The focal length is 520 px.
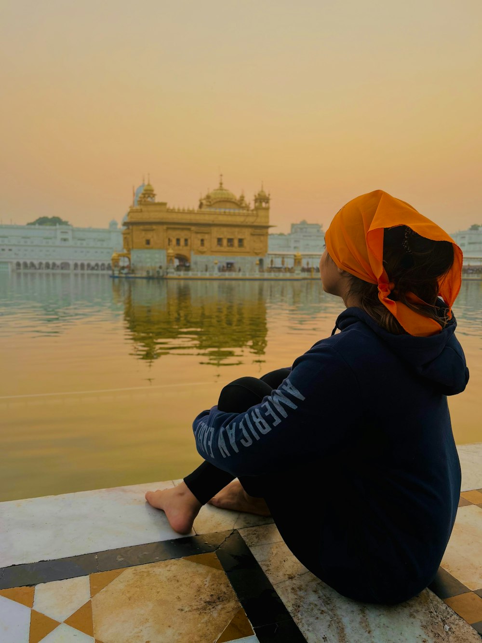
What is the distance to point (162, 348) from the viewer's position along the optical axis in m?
4.59

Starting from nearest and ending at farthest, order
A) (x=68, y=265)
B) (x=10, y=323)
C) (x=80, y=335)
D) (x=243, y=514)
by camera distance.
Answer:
(x=243, y=514), (x=80, y=335), (x=10, y=323), (x=68, y=265)

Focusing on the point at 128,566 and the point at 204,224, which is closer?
the point at 128,566

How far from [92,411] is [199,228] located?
108 ft

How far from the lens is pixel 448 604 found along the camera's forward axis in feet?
3.28

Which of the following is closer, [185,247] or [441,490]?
[441,490]

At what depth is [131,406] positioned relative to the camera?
278cm

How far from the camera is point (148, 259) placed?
3353cm

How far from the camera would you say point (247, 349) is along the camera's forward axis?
462 centimetres

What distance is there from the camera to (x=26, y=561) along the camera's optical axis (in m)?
1.11

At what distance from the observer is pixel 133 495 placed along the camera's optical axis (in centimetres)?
145

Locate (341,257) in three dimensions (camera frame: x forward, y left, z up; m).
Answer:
(0.86, -0.17, 0.11)

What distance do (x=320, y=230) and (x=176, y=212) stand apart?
33.2m

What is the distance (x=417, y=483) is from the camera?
0.86 meters

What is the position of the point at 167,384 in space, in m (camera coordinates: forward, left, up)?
(3.26, 0.47, -0.40)

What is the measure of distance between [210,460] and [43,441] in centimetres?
151

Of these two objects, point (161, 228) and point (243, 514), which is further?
point (161, 228)

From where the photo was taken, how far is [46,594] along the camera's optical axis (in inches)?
39.2

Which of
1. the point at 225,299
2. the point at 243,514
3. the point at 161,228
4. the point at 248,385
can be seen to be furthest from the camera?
the point at 161,228

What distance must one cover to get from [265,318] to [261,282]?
61.5 ft

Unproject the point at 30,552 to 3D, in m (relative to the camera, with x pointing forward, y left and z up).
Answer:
(1.14, 0.47, -0.51)

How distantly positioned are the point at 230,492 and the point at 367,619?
1.63ft

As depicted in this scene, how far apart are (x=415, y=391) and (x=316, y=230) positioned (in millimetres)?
64782
